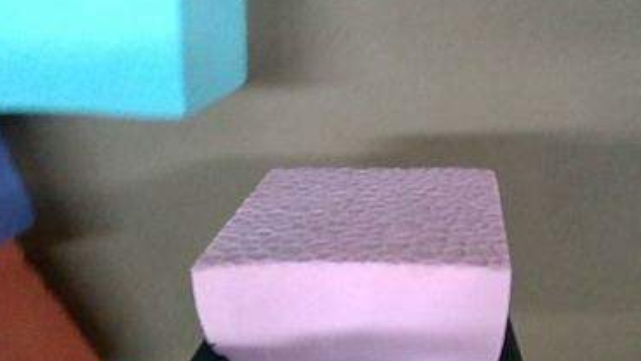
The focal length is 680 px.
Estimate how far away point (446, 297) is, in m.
0.12
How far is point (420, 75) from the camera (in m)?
0.23
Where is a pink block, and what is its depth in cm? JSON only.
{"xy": [354, 286], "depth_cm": 12.3}
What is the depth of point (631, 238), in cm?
23.8
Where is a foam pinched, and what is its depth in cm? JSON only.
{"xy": [389, 217], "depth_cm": 14.5}
